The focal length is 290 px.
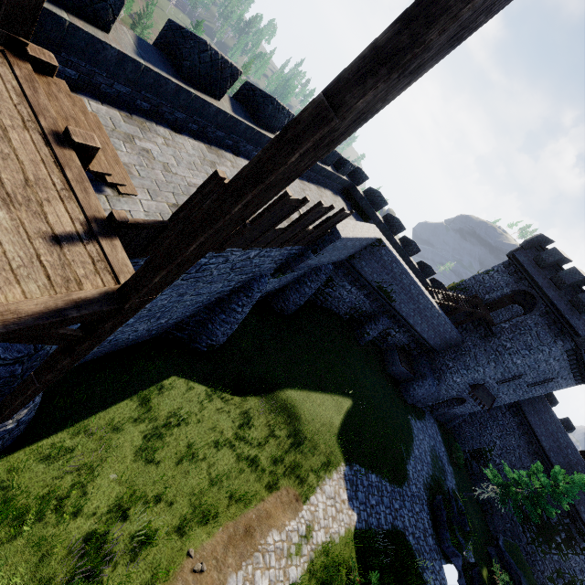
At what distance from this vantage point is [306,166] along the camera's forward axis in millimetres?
2443

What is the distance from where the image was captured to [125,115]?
248 inches

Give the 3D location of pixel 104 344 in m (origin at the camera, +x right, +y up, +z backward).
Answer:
(-6.39, -1.76, -9.95)

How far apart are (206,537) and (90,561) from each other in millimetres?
3378

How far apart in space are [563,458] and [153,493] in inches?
1522

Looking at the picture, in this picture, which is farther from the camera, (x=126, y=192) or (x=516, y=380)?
(x=516, y=380)

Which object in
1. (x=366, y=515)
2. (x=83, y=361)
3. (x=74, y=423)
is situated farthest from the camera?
(x=366, y=515)

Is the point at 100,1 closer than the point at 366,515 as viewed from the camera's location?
Yes

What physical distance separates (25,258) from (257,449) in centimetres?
1228

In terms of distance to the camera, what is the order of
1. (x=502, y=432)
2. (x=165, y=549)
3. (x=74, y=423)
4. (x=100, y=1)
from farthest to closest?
(x=502, y=432) > (x=74, y=423) > (x=165, y=549) > (x=100, y=1)

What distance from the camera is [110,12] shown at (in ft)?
16.4

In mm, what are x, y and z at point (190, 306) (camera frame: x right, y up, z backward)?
(-3966, -551, -11383)

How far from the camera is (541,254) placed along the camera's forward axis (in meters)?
26.4

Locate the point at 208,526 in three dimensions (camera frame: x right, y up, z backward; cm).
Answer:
(-284, -792, -992)

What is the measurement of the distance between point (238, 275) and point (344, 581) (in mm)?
13030

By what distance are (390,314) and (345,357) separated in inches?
233

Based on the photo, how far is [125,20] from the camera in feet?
214

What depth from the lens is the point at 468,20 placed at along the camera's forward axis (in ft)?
5.69

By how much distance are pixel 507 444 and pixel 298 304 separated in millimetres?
31165

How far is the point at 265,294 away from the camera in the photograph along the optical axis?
2000 cm

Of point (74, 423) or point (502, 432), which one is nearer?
point (74, 423)

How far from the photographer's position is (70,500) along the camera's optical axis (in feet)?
25.8

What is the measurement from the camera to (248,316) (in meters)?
19.0
